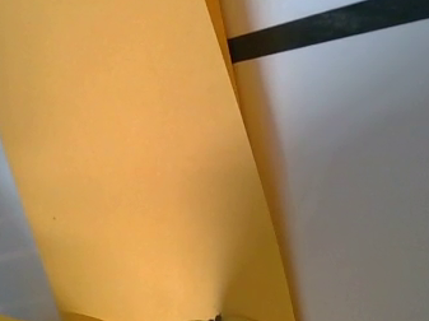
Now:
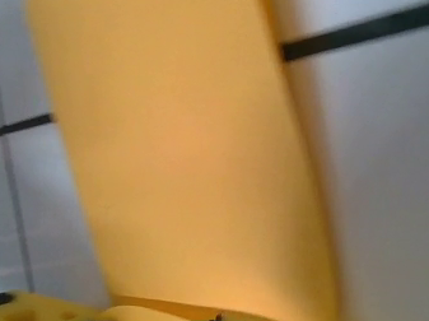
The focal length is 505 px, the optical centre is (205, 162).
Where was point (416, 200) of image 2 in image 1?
[387, 236]
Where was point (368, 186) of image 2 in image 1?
[330, 214]
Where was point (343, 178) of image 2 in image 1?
[301, 203]
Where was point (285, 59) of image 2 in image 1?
[233, 59]
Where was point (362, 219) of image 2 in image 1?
[323, 253]
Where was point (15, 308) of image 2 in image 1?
out of view
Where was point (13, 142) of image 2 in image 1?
out of view
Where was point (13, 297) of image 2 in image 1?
out of view
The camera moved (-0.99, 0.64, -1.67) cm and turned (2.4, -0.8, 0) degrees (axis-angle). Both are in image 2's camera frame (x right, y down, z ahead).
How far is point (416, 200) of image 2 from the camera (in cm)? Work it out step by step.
Same point in image 1: (387, 236)
Lens distortion: small
With the camera's turn undone = (387, 236) rotated by (-2.4, 0.8, 0) degrees = (396, 258)
Shift in y = 258 − 200 = 58 px
Pixels from centre = 258 − 162 = 96 px
Depth = (focal length × move down − pixels from centre × move ahead) / shift = (505 × 0.64 − 96 × (-1.67)) / 58 = (323.2 − (-160.32)) / 58 = 483.52 / 58 = 8.3 cm
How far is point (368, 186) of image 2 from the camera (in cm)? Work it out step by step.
Same point in image 1: (330, 214)
Lens distortion: small
With the camera's turn undone = (330, 214) rotated by (-2.4, 0.8, 0) degrees = (338, 236)
Shift in y = 236 − 186 = 50 px
Pixels from centre = 236 − 162 = 74 px
Depth = (focal length × move down − pixels from centre × move ahead) / shift = (505 × 0.64 − 74 × (-1.67)) / 50 = (323.2 − (-123.58)) / 50 = 446.78 / 50 = 8.9 cm
